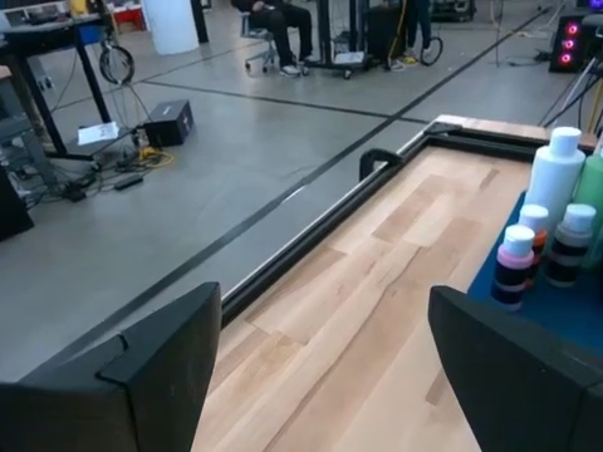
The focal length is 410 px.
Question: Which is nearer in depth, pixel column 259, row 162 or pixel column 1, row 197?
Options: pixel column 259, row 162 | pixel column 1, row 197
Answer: pixel column 1, row 197

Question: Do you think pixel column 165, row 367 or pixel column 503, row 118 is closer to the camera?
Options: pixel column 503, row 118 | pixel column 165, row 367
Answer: pixel column 165, row 367

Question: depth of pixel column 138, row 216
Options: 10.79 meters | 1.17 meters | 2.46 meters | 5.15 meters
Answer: 2.46 meters

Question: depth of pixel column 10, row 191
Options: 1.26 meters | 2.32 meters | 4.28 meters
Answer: 2.32 meters

